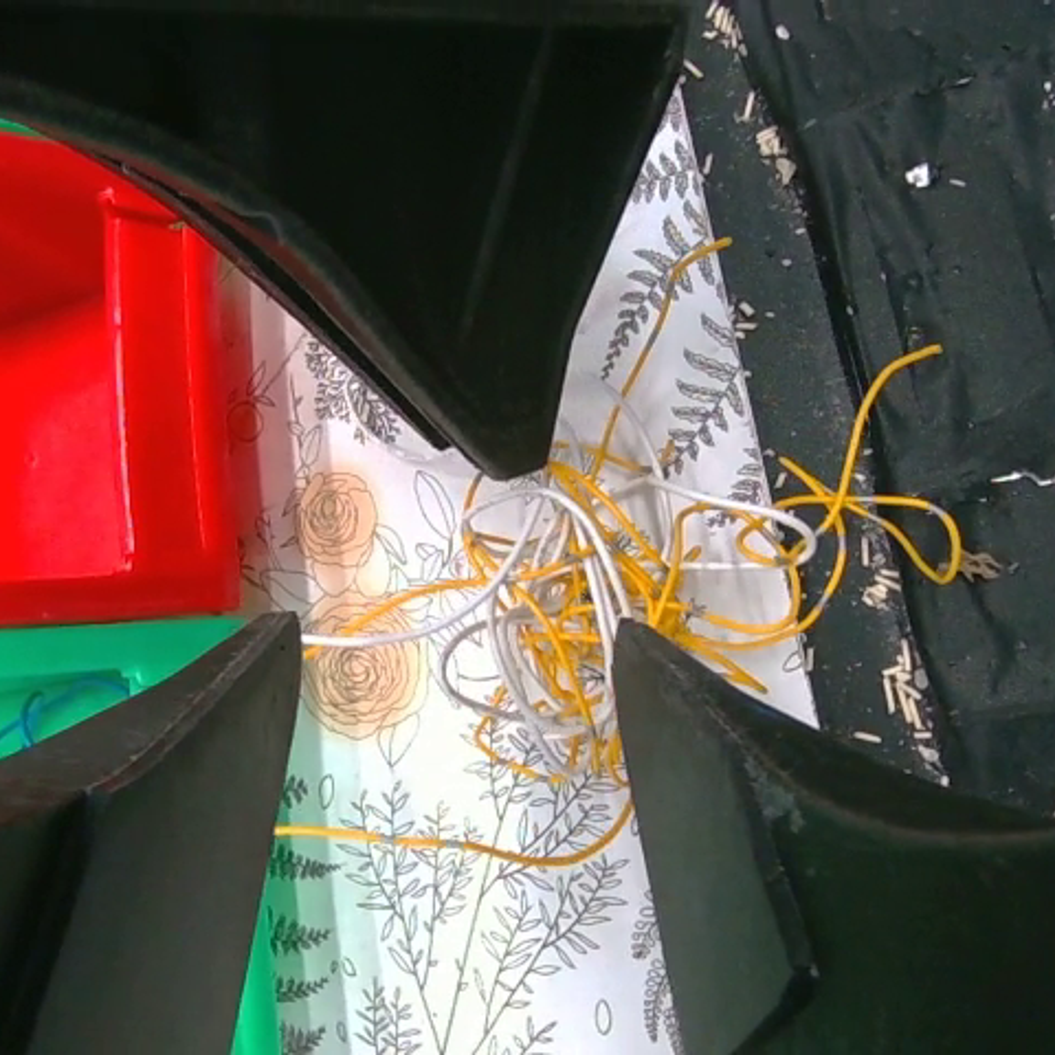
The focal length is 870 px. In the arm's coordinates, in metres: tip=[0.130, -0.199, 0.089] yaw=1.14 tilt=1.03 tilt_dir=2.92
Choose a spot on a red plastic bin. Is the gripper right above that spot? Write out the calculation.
Red plastic bin: at (5, 429)
Spot straight below the gripper: (554, 640)
Offset right in the image ≈ -0.184 m
Offset up in the image ≈ 0.068 m
Image right, in the arm's axes = (cos(yaw), sin(yaw)) = (cos(1.14), sin(1.14)) = (0.418, 0.909)
Image up, in the arm's axes = (-sin(yaw), cos(yaw)) = (-0.909, 0.418)
Move = offset right × image right + offset up × image up = -0.184 × (0.418, 0.909) + 0.068 × (-0.909, 0.418) = (-0.139, -0.139) m
Target = tip + move = (0.130, -0.199) + (-0.139, -0.139) = (-0.009, -0.338) m
Distance to move = √((-0.139)² + (-0.139)²) = 0.197 m
Lined up (within 0.02 m)? 0.197 ≥ 0.02, so no
